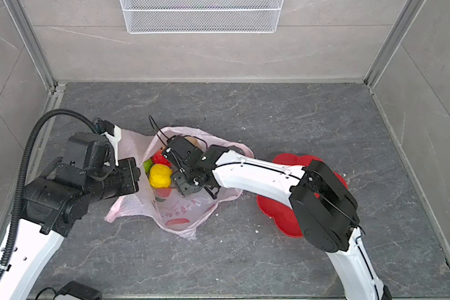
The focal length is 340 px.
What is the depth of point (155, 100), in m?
1.184
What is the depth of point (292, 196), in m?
0.529
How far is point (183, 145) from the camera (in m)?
0.746
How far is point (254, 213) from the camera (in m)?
0.916
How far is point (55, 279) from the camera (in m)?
0.811
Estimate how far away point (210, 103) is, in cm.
116.6
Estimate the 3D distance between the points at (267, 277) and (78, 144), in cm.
58.3
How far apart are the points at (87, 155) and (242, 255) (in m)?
0.526
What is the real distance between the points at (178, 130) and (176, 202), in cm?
20.6
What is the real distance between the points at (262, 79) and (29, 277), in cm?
101.9
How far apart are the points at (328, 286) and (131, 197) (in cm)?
51.7
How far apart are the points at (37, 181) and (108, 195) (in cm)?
14.2
